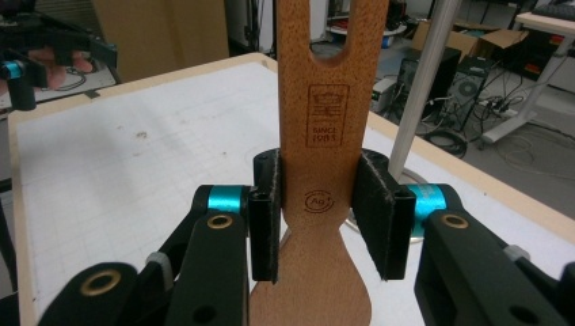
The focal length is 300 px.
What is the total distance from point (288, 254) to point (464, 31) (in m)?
2.79

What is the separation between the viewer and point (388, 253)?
0.246 ft

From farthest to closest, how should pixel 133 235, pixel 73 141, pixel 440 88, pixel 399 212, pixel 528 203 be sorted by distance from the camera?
1. pixel 440 88
2. pixel 73 141
3. pixel 528 203
4. pixel 133 235
5. pixel 399 212

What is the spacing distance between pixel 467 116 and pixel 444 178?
1.42m

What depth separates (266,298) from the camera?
0.11 metres

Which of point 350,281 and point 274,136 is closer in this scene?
point 350,281

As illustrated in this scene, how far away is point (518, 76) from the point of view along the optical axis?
2298 mm

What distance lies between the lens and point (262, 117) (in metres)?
0.55

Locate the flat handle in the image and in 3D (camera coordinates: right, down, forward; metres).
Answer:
[319, 169], at (0.010, 0.002, 0.092)

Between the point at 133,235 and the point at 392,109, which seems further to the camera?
the point at 392,109

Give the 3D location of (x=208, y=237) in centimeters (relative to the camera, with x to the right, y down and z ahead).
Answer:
(-1.6, 1.5, 6.1)

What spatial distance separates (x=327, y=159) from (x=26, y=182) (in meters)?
0.49

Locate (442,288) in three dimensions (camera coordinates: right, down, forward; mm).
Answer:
(34, 28, 65)

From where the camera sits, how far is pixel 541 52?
7.120ft

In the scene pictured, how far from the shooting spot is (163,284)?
0.06 m

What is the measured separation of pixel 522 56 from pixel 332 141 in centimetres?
294.9

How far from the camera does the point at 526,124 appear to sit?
5.771ft

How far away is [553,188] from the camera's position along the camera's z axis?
4.380 feet
